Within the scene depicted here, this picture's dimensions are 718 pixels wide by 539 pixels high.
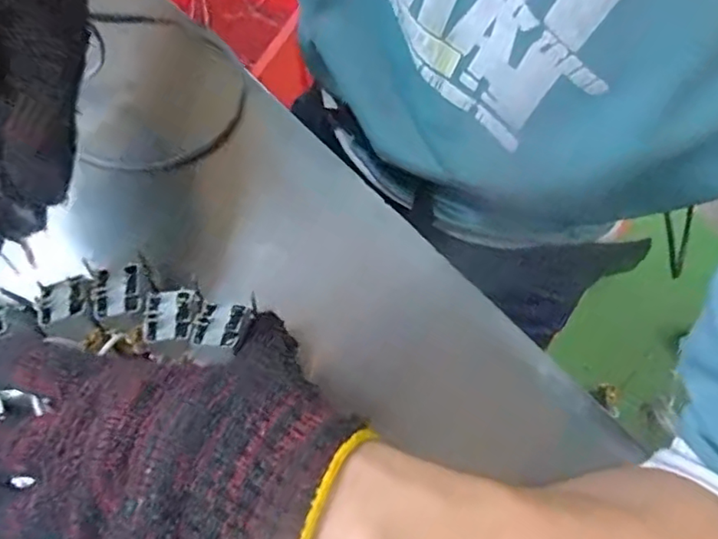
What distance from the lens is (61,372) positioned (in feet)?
0.780

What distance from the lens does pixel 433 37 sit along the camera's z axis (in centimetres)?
29.8

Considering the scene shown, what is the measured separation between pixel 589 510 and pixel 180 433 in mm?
153

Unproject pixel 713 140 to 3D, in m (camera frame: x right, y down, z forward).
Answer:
(0.143, -0.052, 0.235)

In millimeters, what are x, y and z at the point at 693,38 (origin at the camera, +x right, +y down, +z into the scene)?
(117, -81, 205)

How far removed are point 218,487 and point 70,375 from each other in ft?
0.278

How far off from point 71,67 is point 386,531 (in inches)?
9.16

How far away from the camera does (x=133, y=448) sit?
214 mm

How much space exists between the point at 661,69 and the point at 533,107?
0.221 feet

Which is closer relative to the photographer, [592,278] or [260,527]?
[260,527]

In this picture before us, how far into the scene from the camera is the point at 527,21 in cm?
24.4

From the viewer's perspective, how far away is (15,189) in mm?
252

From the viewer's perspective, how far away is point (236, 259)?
0.442m

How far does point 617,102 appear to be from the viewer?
24.7cm

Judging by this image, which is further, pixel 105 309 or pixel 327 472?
pixel 105 309

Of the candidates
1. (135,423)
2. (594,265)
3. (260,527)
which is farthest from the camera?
(594,265)

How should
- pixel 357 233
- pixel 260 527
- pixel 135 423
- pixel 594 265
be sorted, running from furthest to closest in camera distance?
pixel 594 265
pixel 357 233
pixel 135 423
pixel 260 527

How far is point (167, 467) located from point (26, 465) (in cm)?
6.6

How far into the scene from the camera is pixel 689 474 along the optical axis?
0.254 meters

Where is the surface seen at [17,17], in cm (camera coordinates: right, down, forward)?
(-14.2, -10.5, 24.3)

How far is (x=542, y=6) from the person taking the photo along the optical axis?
233 millimetres

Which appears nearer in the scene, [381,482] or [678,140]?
[381,482]

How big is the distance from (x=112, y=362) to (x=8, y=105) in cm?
11.6
